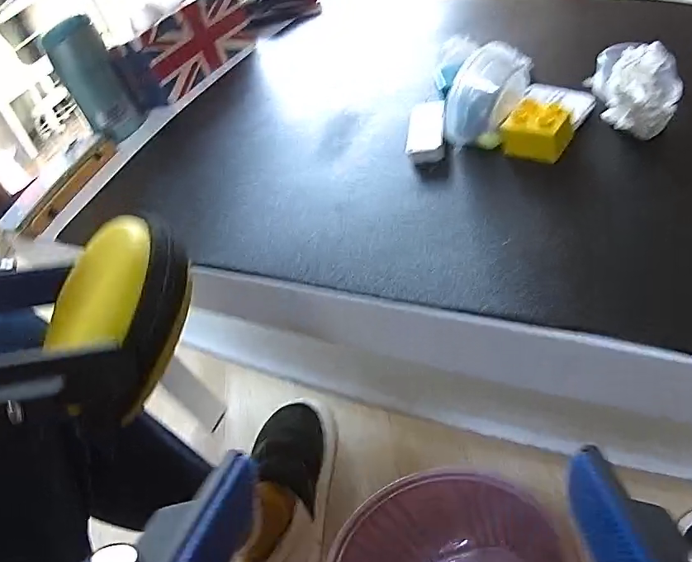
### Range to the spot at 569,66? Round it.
About 13 in

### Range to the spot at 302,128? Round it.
About 15 in

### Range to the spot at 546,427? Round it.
About 16 in

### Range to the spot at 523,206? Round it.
About 9 in

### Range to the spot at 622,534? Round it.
About 3 in

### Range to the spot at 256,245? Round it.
About 11 in

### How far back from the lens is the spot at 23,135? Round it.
About 90 in

